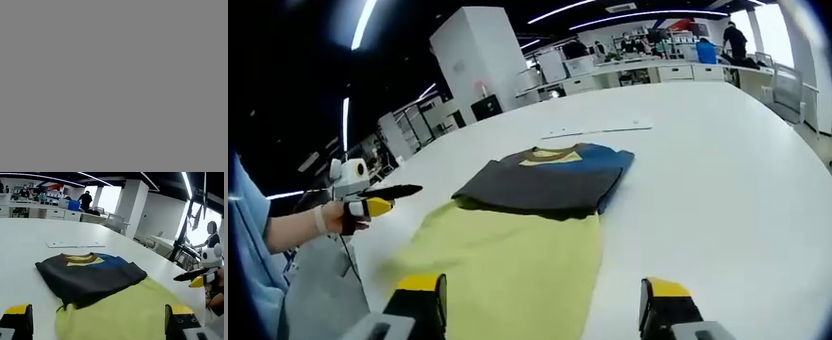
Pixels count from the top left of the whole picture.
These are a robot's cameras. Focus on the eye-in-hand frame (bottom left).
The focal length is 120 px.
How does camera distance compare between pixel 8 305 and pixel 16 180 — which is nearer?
pixel 8 305

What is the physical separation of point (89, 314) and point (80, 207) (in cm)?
285.6

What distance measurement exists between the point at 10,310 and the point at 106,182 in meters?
6.320

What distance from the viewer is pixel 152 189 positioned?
4.346 meters

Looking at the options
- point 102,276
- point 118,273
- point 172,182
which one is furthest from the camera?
point 172,182

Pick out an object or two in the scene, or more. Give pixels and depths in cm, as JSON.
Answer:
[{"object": "thin white strip", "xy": [76, 244], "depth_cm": 49.7}, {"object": "folded garment", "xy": [90, 273], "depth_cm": 30.7}, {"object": "yellow-green template sheet", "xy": [125, 337], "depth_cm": 16.7}]

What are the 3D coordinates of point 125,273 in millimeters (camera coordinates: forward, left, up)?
(372, -44, -56)

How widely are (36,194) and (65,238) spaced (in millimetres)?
5636

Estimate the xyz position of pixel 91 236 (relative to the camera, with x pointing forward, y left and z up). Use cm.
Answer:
(71.5, 12.5, 12.7)

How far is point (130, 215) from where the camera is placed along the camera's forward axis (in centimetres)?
418.8

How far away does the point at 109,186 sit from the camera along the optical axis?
543.7 cm

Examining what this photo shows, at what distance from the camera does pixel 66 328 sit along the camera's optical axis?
14.3cm

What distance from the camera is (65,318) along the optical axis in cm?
16.1

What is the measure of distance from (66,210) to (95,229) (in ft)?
5.482

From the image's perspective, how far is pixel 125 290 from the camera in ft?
0.980

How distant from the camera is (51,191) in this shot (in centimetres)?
469.9

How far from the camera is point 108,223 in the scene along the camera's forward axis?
9.749 feet

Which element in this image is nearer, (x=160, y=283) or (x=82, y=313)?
(x=82, y=313)
